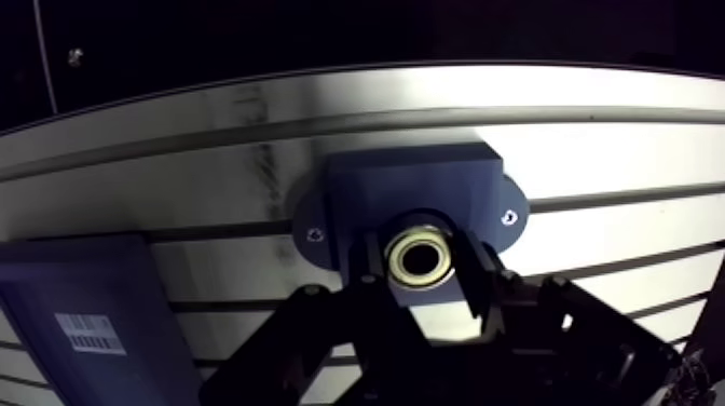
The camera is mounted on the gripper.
<question>So how far away from us is the spot at <159, 339> in this picture?</question>
<answer>238 millimetres</answer>
<question>By how much does the camera's distance to the spot at <167, 310> exceed its distance to the dark blue housing seen at <415, 186>?</question>
<answer>52 millimetres</answer>
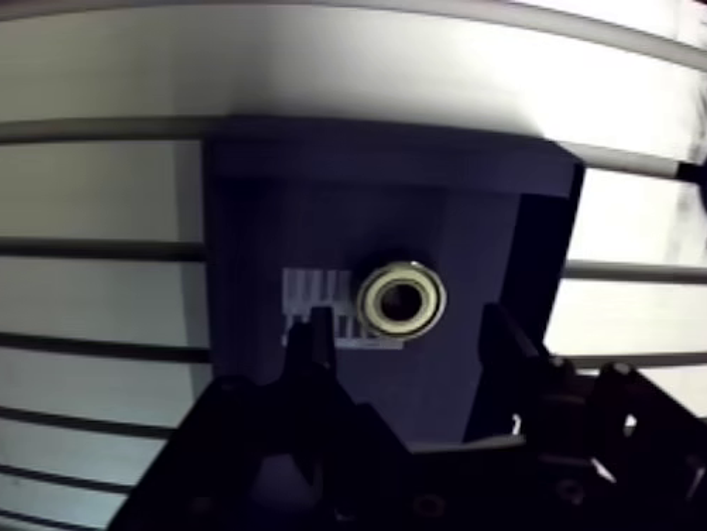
<question>So how far away from us is the spot at <498, 236> in this picture?</question>
<answer>206 millimetres</answer>
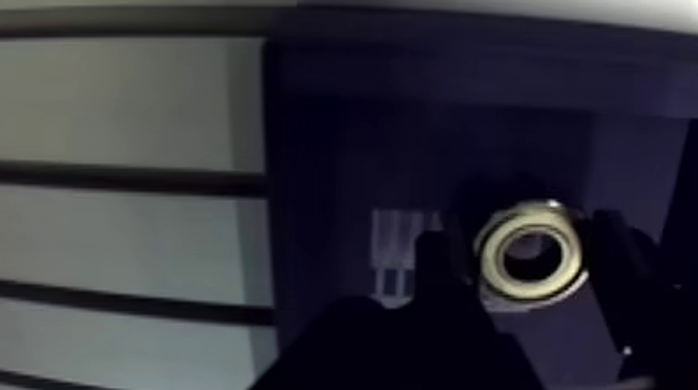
<question>So how far away from us is the bearing seen at <530, 257> in this picture?</question>
<answer>182 millimetres</answer>
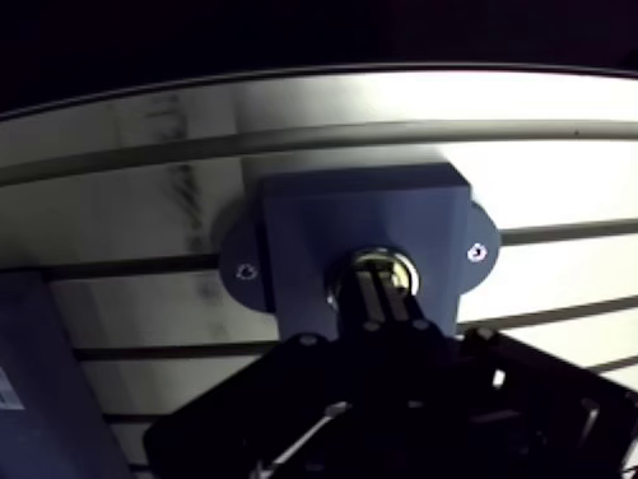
<question>So how far away from us is the bearing seen at <386, 255> in this picture?</question>
<answer>176 millimetres</answer>
